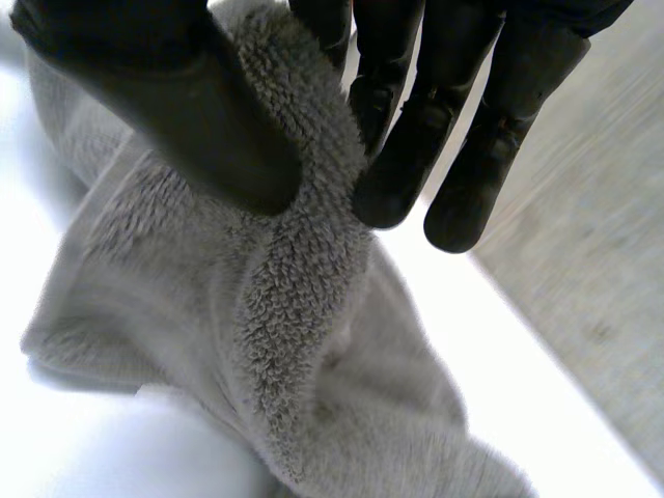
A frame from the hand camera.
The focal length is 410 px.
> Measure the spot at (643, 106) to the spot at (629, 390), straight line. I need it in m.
about 0.371 m
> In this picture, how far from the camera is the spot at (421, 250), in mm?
about 610 mm
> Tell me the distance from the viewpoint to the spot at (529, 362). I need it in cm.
about 54.3 cm
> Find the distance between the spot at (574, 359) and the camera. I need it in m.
about 0.562 m
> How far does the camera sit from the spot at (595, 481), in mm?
about 451 mm
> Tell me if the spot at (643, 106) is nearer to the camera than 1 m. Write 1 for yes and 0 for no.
1
